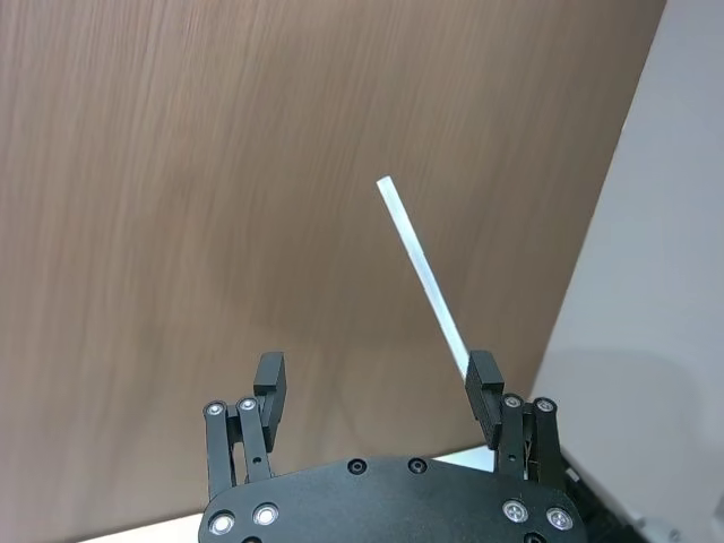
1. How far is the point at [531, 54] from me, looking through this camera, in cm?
54.6 centimetres
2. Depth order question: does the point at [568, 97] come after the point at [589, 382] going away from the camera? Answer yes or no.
no
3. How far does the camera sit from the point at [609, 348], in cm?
67.8 centimetres
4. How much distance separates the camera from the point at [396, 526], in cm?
10.5 centimetres
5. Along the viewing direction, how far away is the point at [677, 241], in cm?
61.5 centimetres
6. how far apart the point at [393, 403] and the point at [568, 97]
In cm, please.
48.2 centimetres
